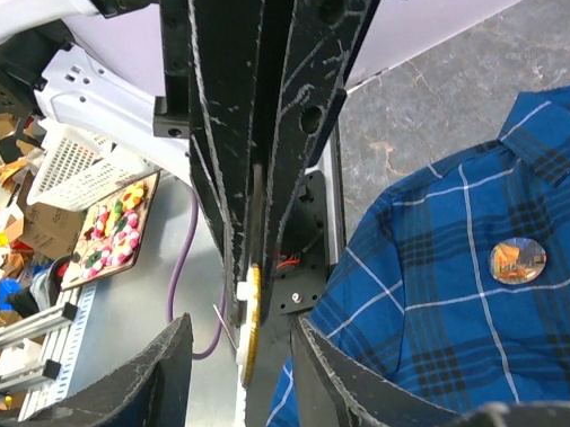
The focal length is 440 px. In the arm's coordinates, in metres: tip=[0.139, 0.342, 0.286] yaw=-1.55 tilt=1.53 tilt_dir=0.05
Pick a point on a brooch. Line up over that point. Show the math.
Brooch: at (252, 317)
Going straight down, the gripper lands at: (244, 330)
Gap right in the picture ~ 0.004 m
Gap up in the picture ~ 0.003 m
Picture right, in the arm's axes = (cos(yaw), sin(yaw)) = (cos(-1.55), sin(-1.55)) = (0.021, -1.000)
Picture up, in the arm's axes = (-sin(yaw), cos(yaw)) = (1.000, 0.021)
Move = gap right * picture right + gap up * picture up = 0.004 * (0.021, -1.000) + 0.003 * (1.000, 0.021) = (0.003, -0.004) m
New position = tip + move = (0.139, 0.342) + (0.003, -0.004) = (0.142, 0.338) m
Length of the move = sqrt(0.003**2 + (-0.004)**2) = 0.005 m
Lined up before the move (within 0.02 m)? 0.005 < 0.02, so yes
